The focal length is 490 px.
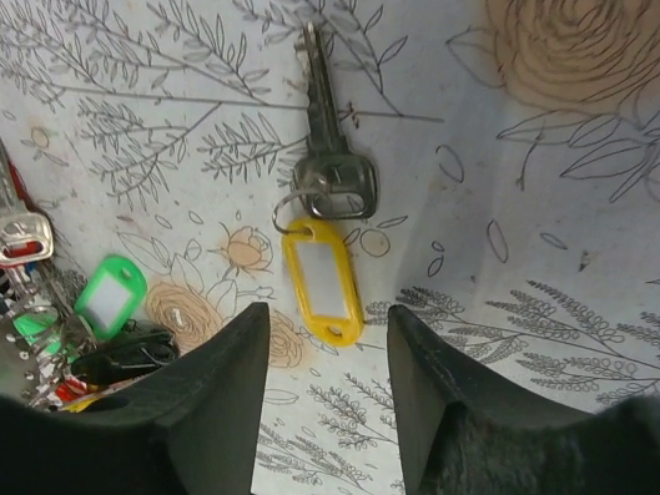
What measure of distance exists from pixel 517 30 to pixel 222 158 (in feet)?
0.291

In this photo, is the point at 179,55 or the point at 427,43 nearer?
the point at 427,43

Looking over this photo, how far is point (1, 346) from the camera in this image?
7.75 inches

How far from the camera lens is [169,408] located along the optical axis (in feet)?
0.226

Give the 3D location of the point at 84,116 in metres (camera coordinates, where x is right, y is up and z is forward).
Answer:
(-0.084, 0.045, 0.165)

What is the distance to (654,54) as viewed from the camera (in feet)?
0.316

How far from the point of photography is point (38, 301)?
21.3 centimetres

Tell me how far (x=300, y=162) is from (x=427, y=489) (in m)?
0.091

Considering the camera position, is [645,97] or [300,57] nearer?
[645,97]

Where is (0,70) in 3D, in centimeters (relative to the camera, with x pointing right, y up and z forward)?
(-11.5, 6.2, 17.0)

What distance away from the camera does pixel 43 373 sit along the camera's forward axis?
0.659 ft

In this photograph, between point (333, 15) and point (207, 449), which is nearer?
point (207, 449)

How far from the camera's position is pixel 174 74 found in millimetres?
143

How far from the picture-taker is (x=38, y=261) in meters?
0.211

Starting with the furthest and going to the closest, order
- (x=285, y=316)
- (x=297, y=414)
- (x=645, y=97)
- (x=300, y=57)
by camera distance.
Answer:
(x=297, y=414)
(x=285, y=316)
(x=300, y=57)
(x=645, y=97)

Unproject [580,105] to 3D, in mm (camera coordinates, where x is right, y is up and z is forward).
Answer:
(55, 31, 106)

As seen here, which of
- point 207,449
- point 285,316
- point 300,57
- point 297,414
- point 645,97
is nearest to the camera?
point 207,449

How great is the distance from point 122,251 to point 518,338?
0.486 ft

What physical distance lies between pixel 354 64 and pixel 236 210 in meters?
0.063

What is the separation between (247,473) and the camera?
110 millimetres

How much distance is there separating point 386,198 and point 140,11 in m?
0.087

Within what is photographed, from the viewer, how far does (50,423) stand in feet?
0.129

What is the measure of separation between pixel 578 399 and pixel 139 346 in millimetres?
166
